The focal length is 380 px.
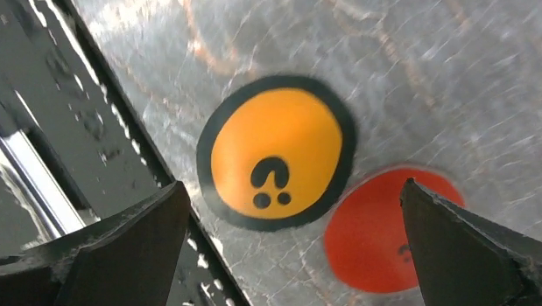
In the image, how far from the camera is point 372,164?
0.678 feet

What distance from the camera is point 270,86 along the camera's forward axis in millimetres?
196

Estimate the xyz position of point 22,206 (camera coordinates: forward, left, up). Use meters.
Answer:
(0.208, 0.130, -0.028)

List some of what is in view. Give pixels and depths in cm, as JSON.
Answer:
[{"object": "yellow coaster", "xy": [277, 151], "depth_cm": 20.4}, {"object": "red coaster", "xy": [389, 230], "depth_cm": 21.5}]

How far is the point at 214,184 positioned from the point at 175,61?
0.067 metres

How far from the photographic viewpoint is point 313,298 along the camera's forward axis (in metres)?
0.227

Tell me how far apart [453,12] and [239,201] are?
15.0cm

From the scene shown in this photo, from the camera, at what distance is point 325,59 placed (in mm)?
193

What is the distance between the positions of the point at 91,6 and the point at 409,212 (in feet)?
0.570

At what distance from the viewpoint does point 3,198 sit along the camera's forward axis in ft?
0.677

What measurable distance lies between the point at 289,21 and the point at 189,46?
5.1cm

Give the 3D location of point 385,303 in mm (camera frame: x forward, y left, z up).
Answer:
(228, -71, -93)

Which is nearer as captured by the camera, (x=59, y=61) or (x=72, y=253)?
(x=72, y=253)

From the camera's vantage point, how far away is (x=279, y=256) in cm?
22.0

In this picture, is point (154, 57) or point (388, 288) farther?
point (388, 288)

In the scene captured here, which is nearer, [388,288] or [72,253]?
[72,253]

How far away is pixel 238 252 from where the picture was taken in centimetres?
21.9

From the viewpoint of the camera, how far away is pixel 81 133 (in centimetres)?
20.1
